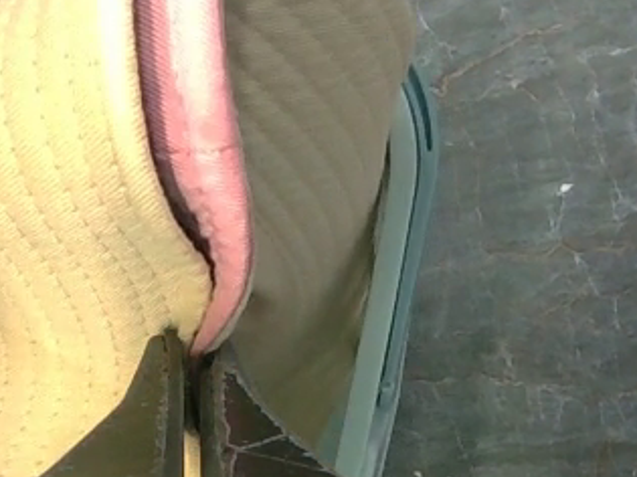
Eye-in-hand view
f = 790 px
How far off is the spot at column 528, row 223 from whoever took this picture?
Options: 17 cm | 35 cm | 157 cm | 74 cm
35 cm
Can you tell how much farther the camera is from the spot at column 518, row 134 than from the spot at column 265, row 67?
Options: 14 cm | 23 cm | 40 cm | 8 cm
23 cm
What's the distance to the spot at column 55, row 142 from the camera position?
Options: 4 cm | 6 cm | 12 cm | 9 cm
12 cm
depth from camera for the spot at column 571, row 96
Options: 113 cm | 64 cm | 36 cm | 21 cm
36 cm
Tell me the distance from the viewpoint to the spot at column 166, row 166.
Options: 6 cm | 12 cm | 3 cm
12 cm
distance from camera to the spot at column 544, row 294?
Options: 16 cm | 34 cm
34 cm
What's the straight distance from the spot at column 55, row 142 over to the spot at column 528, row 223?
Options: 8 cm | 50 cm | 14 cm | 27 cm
27 cm
